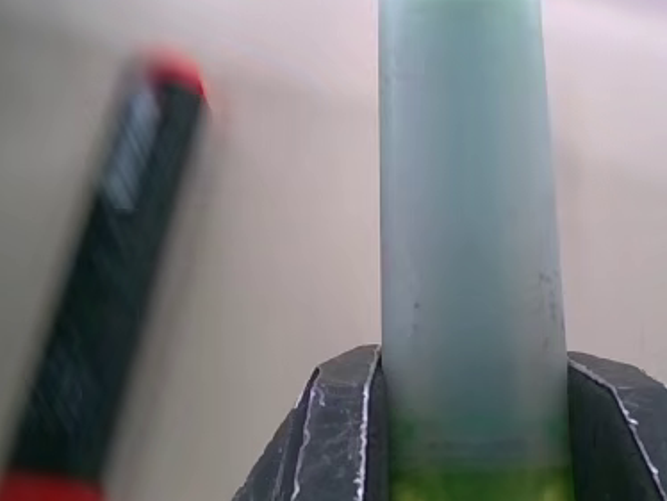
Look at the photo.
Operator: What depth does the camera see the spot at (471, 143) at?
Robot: 8.9cm or so.
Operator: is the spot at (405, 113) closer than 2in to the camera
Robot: nope
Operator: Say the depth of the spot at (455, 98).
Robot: About 9.0cm.
